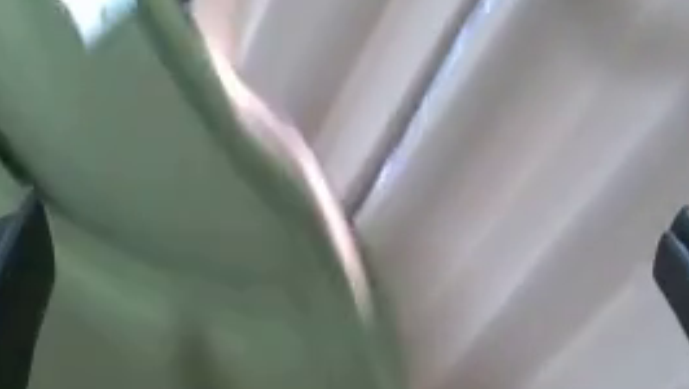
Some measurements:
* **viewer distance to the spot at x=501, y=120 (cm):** 77
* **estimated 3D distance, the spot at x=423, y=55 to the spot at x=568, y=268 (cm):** 24
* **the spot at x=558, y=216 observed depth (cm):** 77
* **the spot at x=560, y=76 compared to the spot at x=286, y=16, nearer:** spot at x=560, y=76
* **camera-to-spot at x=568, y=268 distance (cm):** 79
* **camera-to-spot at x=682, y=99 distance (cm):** 66
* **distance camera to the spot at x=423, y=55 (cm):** 79
